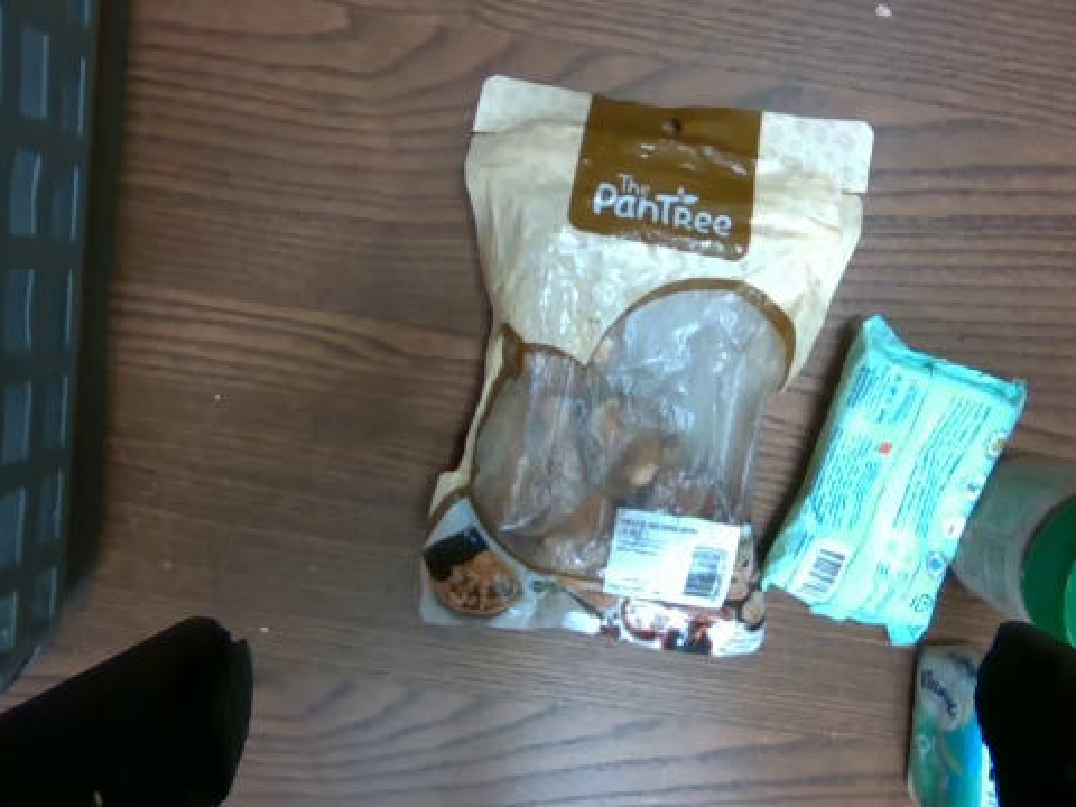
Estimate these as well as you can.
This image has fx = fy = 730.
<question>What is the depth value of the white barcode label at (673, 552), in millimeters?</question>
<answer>285 millimeters</answer>
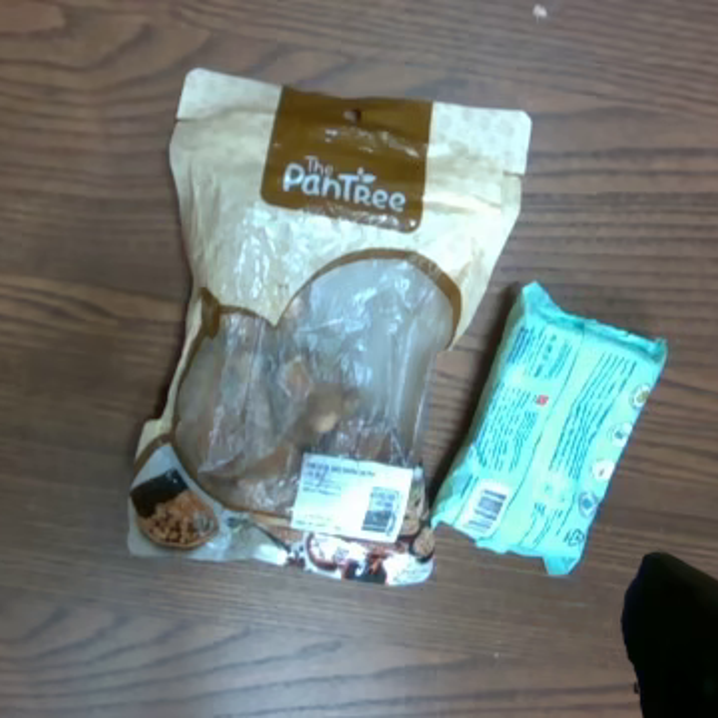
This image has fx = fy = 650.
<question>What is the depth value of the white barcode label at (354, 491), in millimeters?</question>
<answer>289 millimeters</answer>
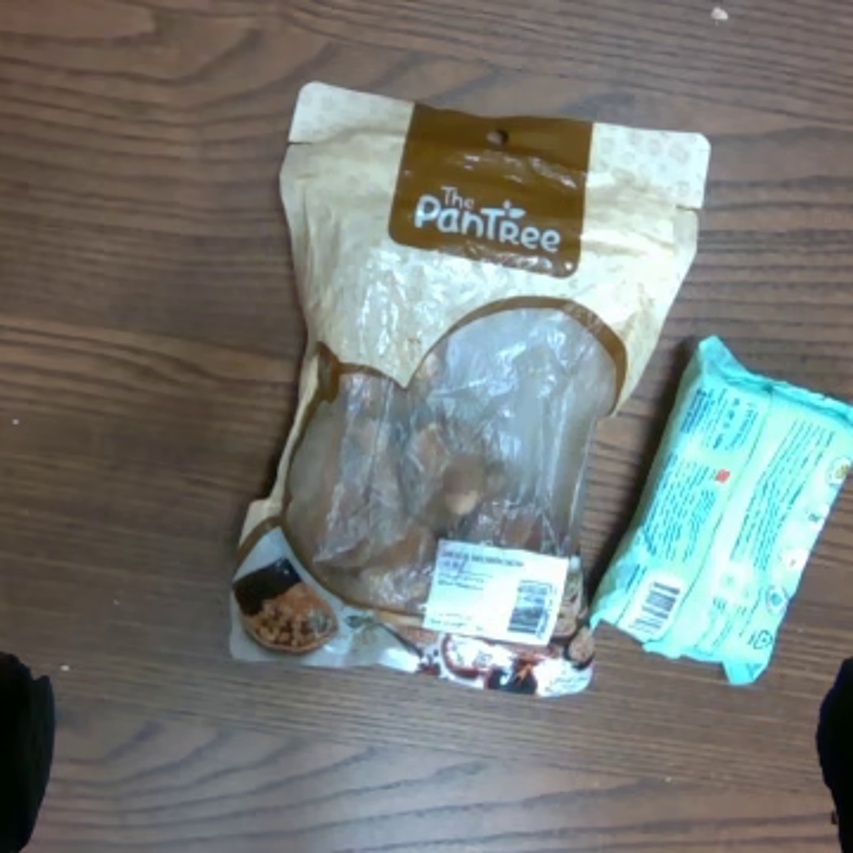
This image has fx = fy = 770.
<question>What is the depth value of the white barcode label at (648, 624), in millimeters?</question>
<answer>306 millimeters</answer>
